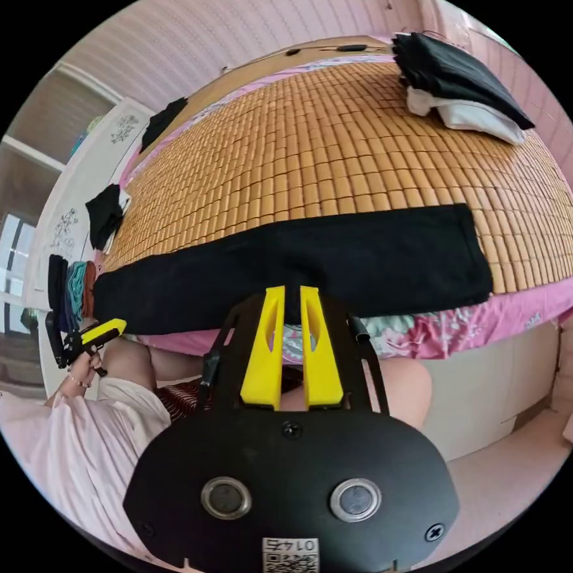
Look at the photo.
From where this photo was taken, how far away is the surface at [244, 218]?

12.0 in

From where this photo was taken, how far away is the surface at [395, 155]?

8.7 in

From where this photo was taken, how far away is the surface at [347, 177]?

9.7 in

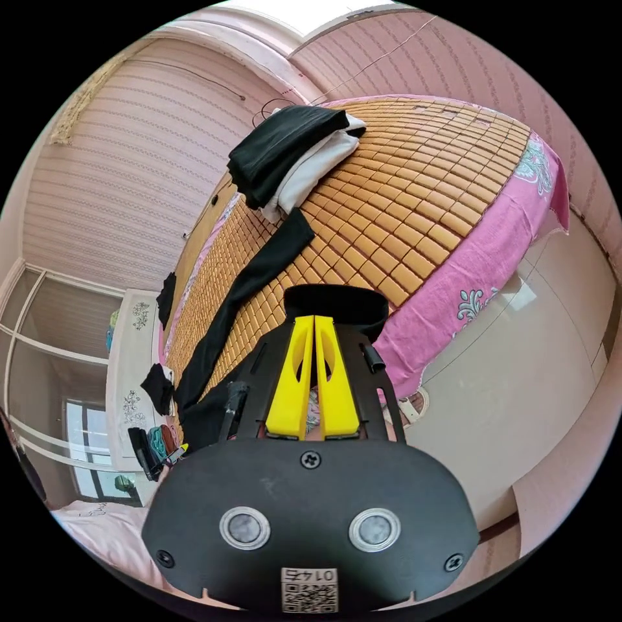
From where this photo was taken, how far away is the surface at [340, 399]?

2.7 in

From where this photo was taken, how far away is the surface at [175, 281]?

57.0 in

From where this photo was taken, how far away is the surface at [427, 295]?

7.6 in

